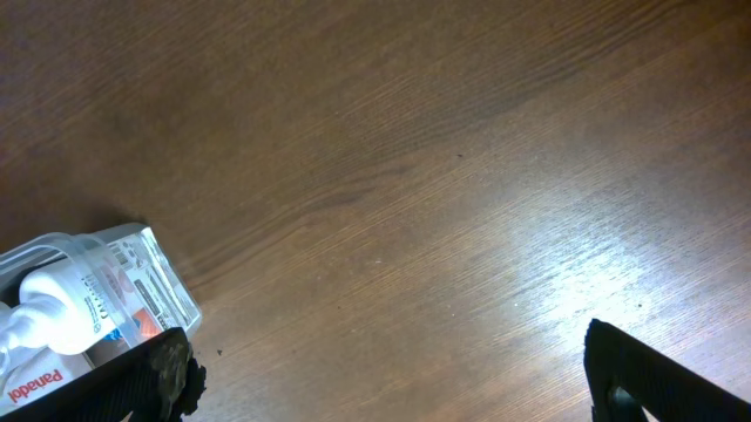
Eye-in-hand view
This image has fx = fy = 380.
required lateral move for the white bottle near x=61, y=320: left
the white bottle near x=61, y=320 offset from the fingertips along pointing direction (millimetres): 119
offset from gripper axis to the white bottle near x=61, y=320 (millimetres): left: 202 and down: 95
